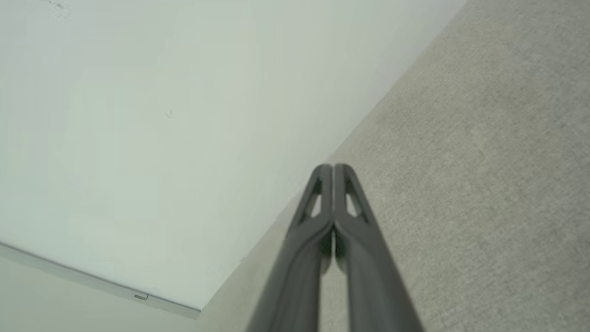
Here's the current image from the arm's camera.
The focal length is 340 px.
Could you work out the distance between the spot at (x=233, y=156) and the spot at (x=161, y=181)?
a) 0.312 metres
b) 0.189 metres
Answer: b
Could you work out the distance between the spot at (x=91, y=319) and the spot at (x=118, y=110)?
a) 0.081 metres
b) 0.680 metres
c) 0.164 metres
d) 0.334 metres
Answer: b
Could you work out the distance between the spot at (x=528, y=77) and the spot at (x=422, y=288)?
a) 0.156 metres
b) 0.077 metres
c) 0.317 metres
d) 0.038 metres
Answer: a
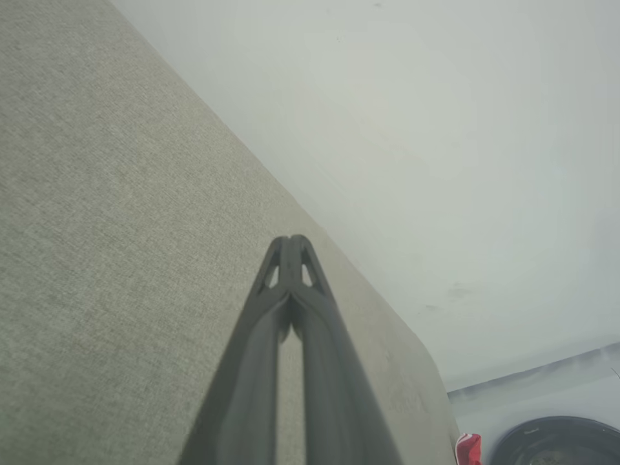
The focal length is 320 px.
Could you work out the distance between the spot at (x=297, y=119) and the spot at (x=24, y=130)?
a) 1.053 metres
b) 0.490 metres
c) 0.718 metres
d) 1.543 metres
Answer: b
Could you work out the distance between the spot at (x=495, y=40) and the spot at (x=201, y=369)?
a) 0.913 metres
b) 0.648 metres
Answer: b
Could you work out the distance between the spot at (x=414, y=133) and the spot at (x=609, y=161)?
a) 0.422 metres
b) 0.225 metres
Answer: a
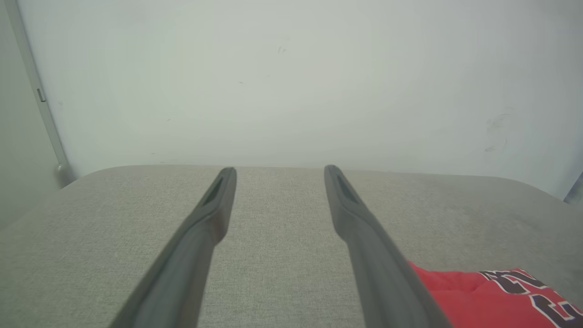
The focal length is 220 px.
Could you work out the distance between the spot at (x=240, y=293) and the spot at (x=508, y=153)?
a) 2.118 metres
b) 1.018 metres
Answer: b
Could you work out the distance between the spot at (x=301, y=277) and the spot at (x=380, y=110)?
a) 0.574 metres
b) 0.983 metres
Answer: a
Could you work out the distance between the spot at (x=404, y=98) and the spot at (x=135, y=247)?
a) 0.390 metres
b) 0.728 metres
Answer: b
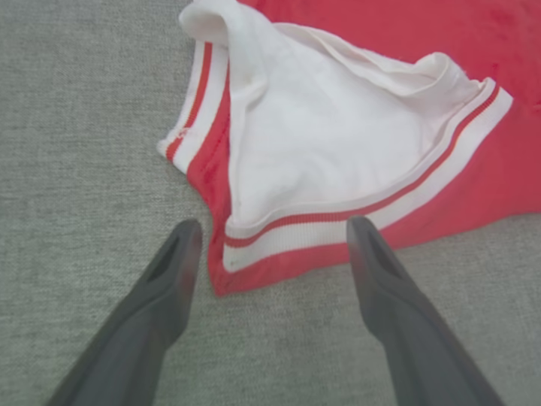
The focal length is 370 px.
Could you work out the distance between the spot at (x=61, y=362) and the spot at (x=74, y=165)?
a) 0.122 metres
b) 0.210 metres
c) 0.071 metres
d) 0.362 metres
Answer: c
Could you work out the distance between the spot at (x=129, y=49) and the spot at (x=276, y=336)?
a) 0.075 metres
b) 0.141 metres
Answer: b
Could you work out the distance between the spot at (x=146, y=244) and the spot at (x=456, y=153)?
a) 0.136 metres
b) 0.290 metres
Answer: a
